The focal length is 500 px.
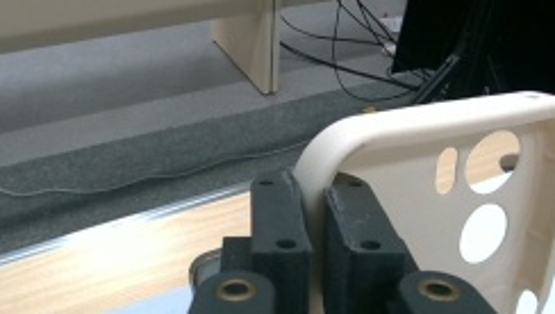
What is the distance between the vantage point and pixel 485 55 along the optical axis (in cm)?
147.9

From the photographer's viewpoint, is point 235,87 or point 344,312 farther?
point 235,87

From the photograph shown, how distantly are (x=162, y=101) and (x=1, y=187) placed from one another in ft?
2.118

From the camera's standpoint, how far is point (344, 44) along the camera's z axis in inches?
88.37

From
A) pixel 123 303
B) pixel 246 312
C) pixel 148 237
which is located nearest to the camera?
pixel 246 312

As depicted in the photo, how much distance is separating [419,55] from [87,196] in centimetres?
113.0

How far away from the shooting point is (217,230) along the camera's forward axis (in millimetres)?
431

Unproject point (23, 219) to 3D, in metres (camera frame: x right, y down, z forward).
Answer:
(-0.707, 0.175, 1.347)

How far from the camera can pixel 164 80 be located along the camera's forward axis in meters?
1.991

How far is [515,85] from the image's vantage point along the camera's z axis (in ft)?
4.819

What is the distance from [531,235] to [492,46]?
1.423m

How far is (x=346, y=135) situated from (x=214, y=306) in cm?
5.6

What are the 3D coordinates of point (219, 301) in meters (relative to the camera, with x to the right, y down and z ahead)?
(-0.008, 0.020, 0.067)

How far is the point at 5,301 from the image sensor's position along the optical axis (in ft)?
1.202

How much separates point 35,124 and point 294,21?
1276mm

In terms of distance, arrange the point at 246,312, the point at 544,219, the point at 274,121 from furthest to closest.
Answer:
1. the point at 274,121
2. the point at 544,219
3. the point at 246,312

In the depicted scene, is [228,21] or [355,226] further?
[228,21]

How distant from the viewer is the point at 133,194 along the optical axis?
1.444m

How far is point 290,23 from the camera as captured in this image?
239.2cm

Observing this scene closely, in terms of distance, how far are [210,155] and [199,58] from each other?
2.331 feet

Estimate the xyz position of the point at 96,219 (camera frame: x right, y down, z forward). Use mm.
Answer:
(-506, 176, 1361)

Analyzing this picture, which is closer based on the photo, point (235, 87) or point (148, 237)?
point (148, 237)

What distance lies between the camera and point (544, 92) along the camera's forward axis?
1.378m
